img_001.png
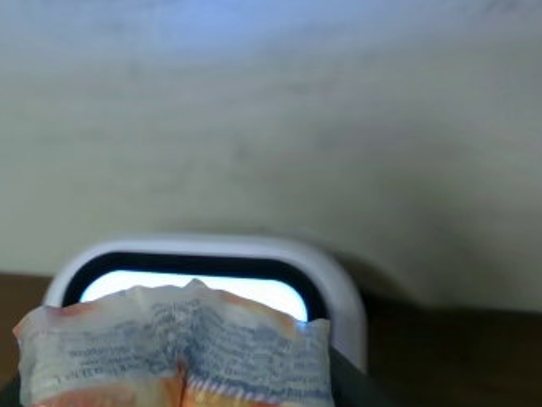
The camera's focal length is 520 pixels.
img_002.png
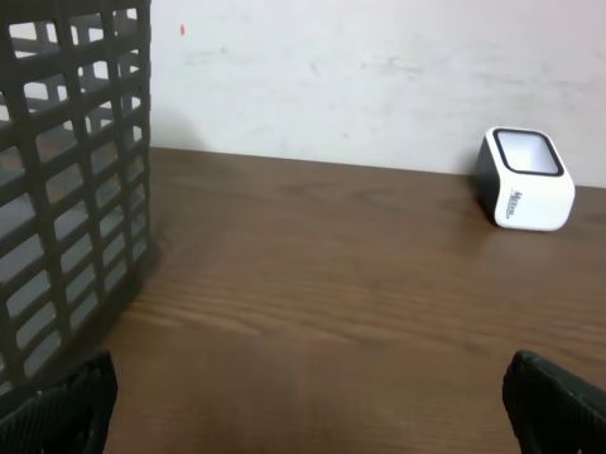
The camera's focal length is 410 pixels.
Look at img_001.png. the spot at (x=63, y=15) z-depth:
15.5 cm
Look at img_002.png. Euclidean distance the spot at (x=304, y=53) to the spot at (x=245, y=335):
38.1 cm
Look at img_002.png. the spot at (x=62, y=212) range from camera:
20.8 cm
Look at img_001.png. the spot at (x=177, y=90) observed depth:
16.9 cm
